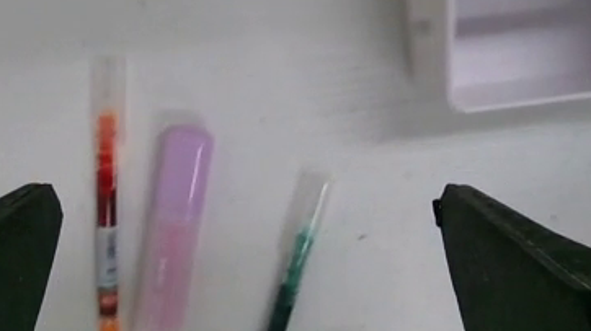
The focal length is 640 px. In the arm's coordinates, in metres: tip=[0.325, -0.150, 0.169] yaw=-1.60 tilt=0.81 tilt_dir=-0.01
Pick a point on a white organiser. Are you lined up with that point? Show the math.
White organiser: pixel (518, 25)
Spot straight below the gripper: (269, 135)
Gap right in the image ≈ 0.115 m
Gap up in the image ≈ 0.051 m
Image right, in the arm's axes = (cos(yaw), sin(yaw)) = (cos(-1.60), sin(-1.60)) = (-0.029, -1.000)
Image up, in the arm's axes = (-sin(yaw), cos(yaw)) = (1.000, -0.029)
Move = gap right × image right + gap up × image up = 0.115 × (-0.029, -1.000) + 0.051 × (1.000, -0.029) = (0.048, -0.116) m
Target = tip + move = (0.325, -0.150) + (0.048, -0.116) = (0.373, -0.266) m
Distance to move = √(0.048² + (-0.116)²) = 0.126 m
Lined up (within 0.02 m)? 0.126 ≥ 0.02, so no
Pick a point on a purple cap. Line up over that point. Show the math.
Purple cap: pixel (188, 144)
Spot straight below the gripper: (269, 135)
Gap right in the image ≈ -0.039 m
Gap up in the image ≈ -0.003 m
Image right, in the arm's axes = (cos(yaw), sin(yaw)) = (cos(-1.60), sin(-1.60)) = (-0.029, -1.000)
Image up, in the arm's axes = (-sin(yaw), cos(yaw)) = (1.000, -0.029)
Move = gap right × image right + gap up × image up = -0.039 × (-0.029, -1.000) + (-0.003) × (1.000, -0.029) = (-0.002, 0.039) m
Target = tip + move = (0.325, -0.150) + (-0.002, 0.039) = (0.323, -0.111) m
Distance to move = √((-0.002)² + 0.039²) = 0.039 m
Already lined up (within 0.02 m)? 0.039 ≥ 0.02, so no
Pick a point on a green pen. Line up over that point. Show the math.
Green pen: pixel (311, 196)
Spot straight below the gripper: (269, 135)
Gap right in the image ≈ 0.020 m
Gap up in the image ≈ -0.029 m
Image right, in the arm's axes = (cos(yaw), sin(yaw)) = (cos(-1.60), sin(-1.60)) = (-0.029, -1.000)
Image up, in the arm's axes = (-sin(yaw), cos(yaw)) = (1.000, -0.029)
Move = gap right × image right + gap up × image up = 0.020 × (-0.029, -1.000) + (-0.029) × (1.000, -0.029) = (-0.030, -0.019) m
Target = tip + move = (0.325, -0.150) + (-0.030, -0.019) = (0.295, -0.169) m
Distance to move = √((-0.030)² + (-0.019)²) = 0.036 m
Already lined up (within 0.02 m)? 0.036 ≥ 0.02, so no
